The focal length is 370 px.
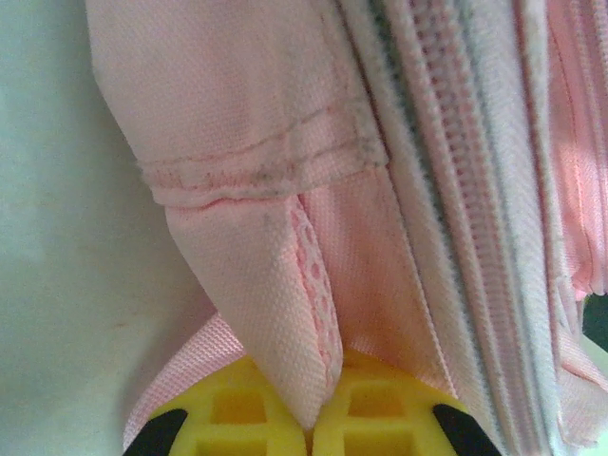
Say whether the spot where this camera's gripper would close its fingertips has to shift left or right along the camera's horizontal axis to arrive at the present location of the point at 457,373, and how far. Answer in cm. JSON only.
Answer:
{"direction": "right", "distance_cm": 2.9}

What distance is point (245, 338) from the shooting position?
67 mm

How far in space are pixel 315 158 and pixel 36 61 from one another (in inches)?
2.59

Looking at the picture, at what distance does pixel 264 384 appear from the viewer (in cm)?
7.2

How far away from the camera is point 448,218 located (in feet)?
0.208

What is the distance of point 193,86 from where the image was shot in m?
0.064

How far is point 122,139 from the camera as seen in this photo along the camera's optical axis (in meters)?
0.093

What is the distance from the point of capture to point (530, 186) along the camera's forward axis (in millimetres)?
66

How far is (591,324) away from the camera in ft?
0.881

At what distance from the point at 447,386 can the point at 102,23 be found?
0.316ft

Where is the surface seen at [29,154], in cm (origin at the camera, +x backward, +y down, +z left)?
(-7.9, -1.6, 5.9)

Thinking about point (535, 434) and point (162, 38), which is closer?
point (162, 38)

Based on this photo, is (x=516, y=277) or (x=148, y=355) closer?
(x=516, y=277)

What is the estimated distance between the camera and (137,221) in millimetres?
98

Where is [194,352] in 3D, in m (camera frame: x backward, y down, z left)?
(-0.091, 0.031, 0.027)

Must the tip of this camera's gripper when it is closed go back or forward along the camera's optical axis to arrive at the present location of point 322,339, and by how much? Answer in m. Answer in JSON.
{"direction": "back", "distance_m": 0.029}

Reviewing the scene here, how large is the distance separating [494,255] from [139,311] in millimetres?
87

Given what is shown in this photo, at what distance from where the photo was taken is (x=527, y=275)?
0.229 ft

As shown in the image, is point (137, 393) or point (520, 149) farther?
point (137, 393)

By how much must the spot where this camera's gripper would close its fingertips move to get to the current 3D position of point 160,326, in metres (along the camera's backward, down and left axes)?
(-0.012, -0.007, 0.042)

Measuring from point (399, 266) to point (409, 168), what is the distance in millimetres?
19

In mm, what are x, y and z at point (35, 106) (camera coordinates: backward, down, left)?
(-79, -26, 57)

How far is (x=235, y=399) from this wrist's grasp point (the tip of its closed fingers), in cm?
2.8

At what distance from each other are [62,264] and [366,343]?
71 mm
